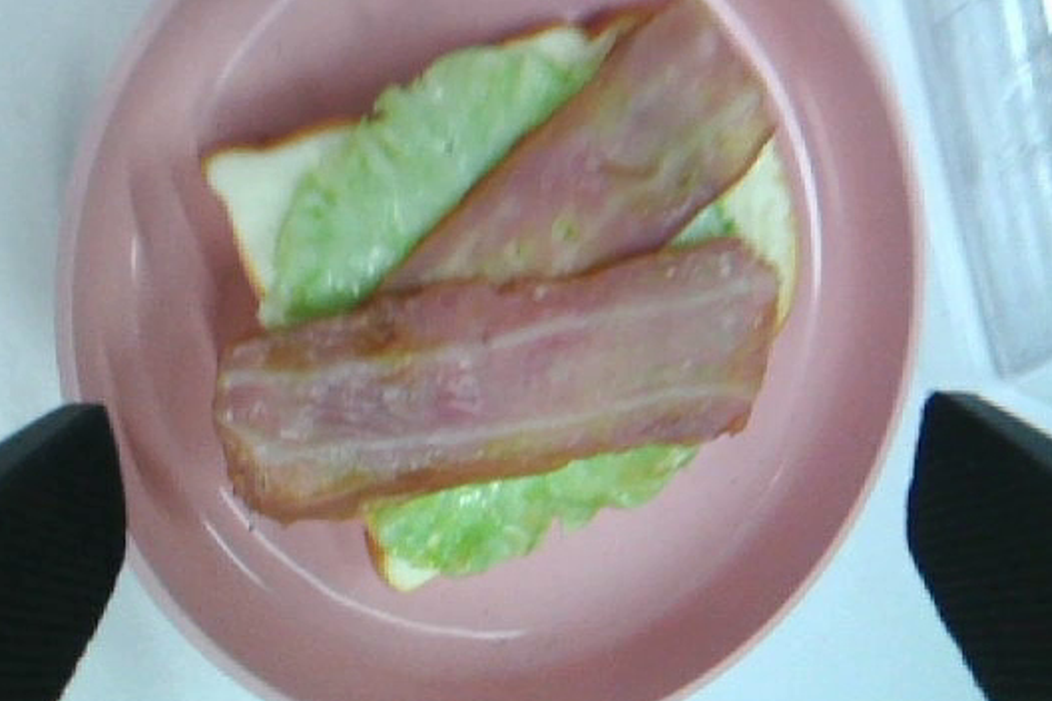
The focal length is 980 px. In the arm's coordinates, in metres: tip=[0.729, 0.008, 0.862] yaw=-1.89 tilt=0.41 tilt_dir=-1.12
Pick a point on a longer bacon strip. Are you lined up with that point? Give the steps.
Longer bacon strip: pixel (447, 383)
Going straight down, the gripper lands at: (372, 318)
Gap right in the image: about 0.016 m
Gap up in the image: about -0.015 m
Image right, in the arm's axes = (cos(yaw), sin(yaw)) = (cos(-1.89), sin(-1.89)) = (-0.314, -0.949)
Image up, in the arm's axes = (-sin(yaw), cos(yaw)) = (0.949, -0.314)
Move = gap right * image right + gap up * image up = 0.016 * (-0.314, -0.949) + (-0.015) * (0.949, -0.314) = (-0.019, -0.010) m
Goal = tip + move = (0.729, 0.008) + (-0.019, -0.010) = (0.710, -0.002) m
Length of the move = sqrt((-0.019)^2 + (-0.010)^2) = 0.021 m
Lined up (within 0.02 m)? 0.021 >= 0.02, so no
